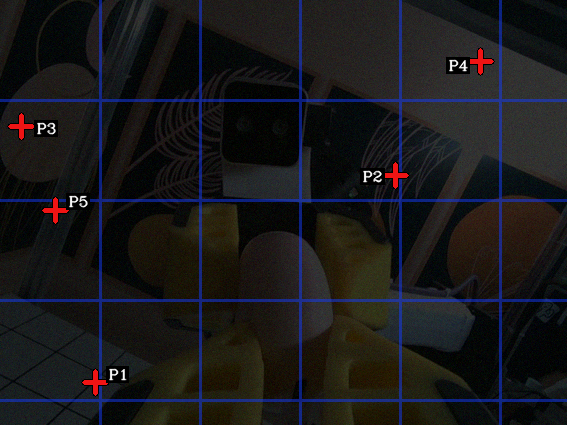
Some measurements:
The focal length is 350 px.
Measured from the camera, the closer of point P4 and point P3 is point P3.
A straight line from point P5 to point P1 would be 39.4 centimetres long.
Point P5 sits 79.6 centimetres from the camera.
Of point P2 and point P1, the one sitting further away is point P2.
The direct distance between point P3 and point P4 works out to 91.2 centimetres.
